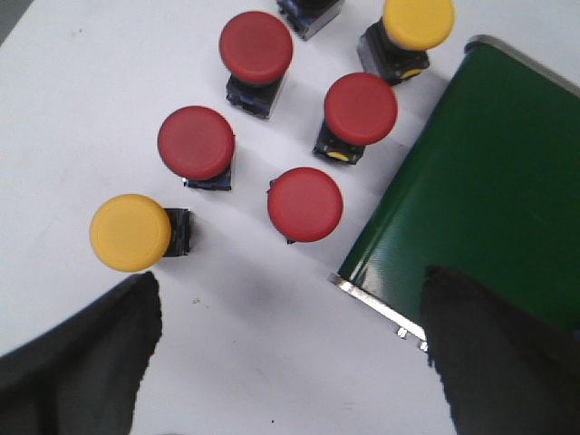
1. From this photo, how wide is the red button at (x=304, y=198)? Measure in cm. No need to be exact.
4 centimeters
2. How far into the scene is the red button at (x=304, y=198), counting from the camera?
[A] 47 centimeters
[B] 22 centimeters
B
3. Find the distance between the yellow button at (x=130, y=226) and the camera.
[A] 22 centimeters
[B] 31 centimeters
A
